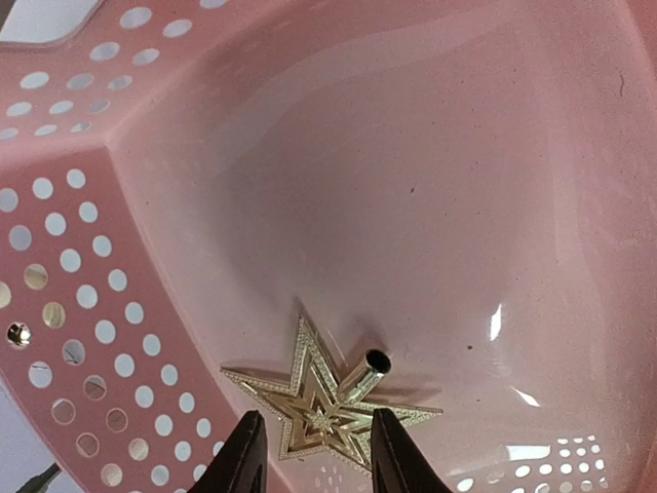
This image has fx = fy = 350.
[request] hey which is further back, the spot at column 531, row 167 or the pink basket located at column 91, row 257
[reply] My answer is the pink basket located at column 91, row 257.
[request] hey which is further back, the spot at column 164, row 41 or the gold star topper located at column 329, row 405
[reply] My answer is the gold star topper located at column 329, row 405.
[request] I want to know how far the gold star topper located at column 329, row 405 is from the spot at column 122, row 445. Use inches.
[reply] Looks like 3.2 in.
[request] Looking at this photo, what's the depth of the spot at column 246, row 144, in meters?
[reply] It's 0.108 m away.
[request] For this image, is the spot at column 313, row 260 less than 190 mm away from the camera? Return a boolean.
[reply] True
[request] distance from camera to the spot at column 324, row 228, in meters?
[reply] It's about 0.108 m away.
